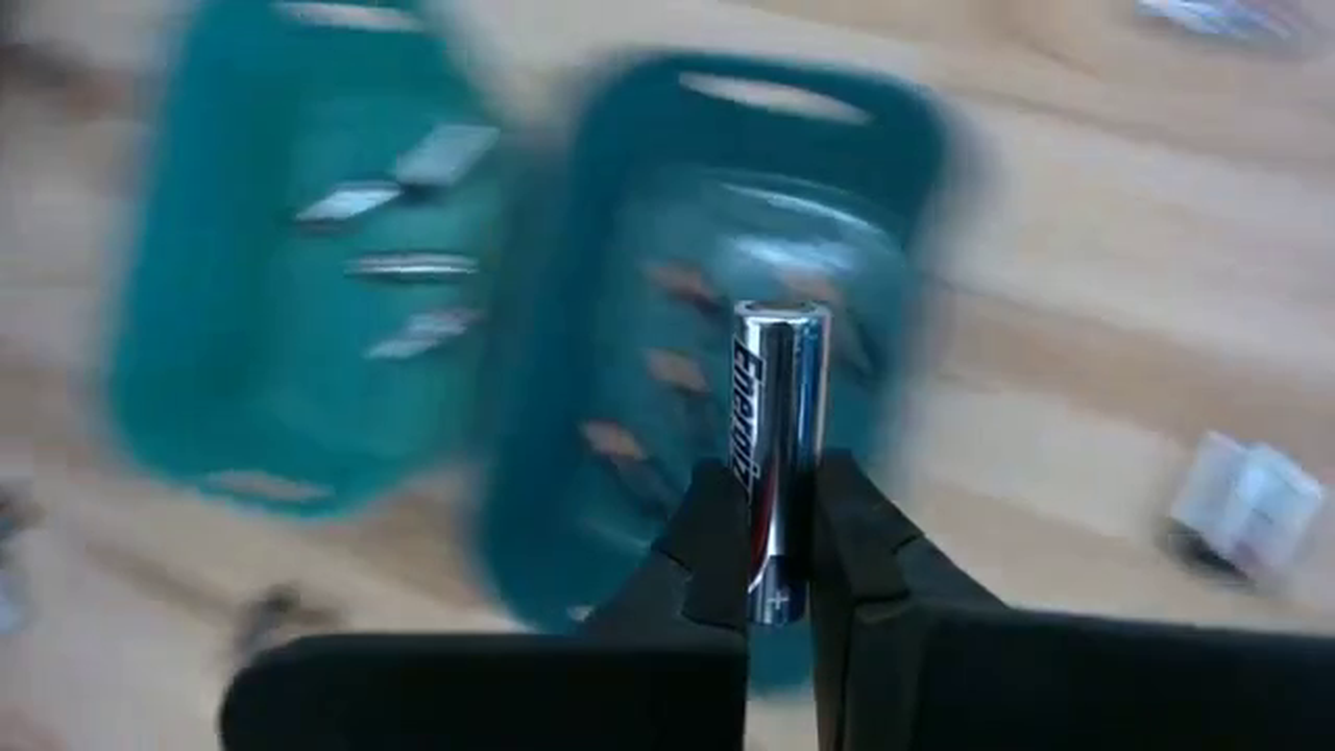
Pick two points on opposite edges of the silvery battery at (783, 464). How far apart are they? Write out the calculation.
Real size ≈ 1.2 cm
Edges: (728, 461), (816, 466)
Apparent size = √((816 − 728)² + (466 − 461)²) = 88 px
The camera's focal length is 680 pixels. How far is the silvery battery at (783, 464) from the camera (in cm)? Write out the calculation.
Distance = focal length × real size / apparent size = 680 × 1.2 / 88 = 9.3 cm
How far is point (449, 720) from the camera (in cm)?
3.6
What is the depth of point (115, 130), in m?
0.385
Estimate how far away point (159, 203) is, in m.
0.292
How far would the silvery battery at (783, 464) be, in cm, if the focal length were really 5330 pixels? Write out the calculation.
Distance = focal length × real size / apparent size = 5330 × 1.2 / 88 = 72.7 cm
